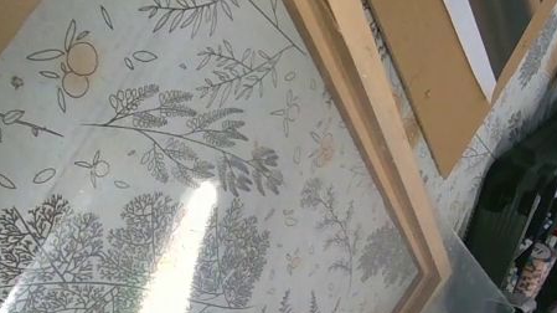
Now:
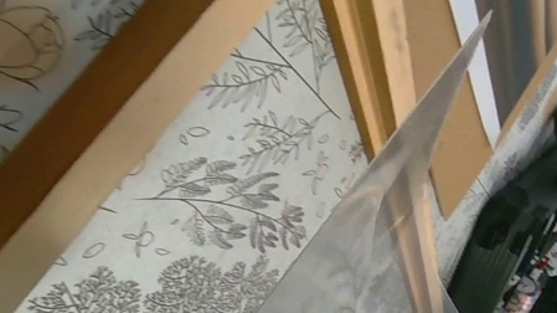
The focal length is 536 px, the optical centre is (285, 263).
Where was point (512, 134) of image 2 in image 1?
[513, 90]
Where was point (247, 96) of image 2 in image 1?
[196, 21]
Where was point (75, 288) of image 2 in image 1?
[28, 215]
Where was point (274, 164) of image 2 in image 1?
[237, 99]
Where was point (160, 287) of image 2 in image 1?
[124, 223]
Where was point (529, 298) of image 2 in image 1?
[545, 265]
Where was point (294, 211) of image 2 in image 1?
[267, 154]
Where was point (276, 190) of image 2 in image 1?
[242, 128]
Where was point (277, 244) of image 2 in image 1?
[251, 188]
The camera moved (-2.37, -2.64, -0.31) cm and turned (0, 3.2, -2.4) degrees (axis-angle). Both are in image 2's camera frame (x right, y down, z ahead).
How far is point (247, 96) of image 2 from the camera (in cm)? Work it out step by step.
In image 1: (196, 21)
Lens distortion: small
Corrected for the turn = (196, 21) rotated by (0, -3.2, 2.4) degrees = (175, 14)
Parallax in y = 14 - 96 = -82 px
Pixels from centre = 14 - 263 = -249 px
Depth = (focal length × move down - pixels from centre × move ahead) / parallax = (536 × (-2.64) - (-249) × (-0.31)) / (-82) = (-1415.04 - 77.19) / (-82) = -1492.23 / (-82) = 18.2 cm
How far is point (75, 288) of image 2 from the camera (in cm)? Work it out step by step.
In image 1: (28, 215)
Lens distortion: small
Corrected for the turn = (28, 215) rotated by (0, -3.2, 2.4) degrees = (-8, 202)
Parallax in y = 202 - 288 = -86 px
Pixels from centre = 202 - 263 = -61 px
Depth = (focal length × move down - pixels from centre × move ahead) / parallax = (536 × (-2.64) - (-61) × (-0.31)) / (-86) = (-1415.04 - 18.91) / (-86) = -1433.95 / (-86) = 16.7 cm
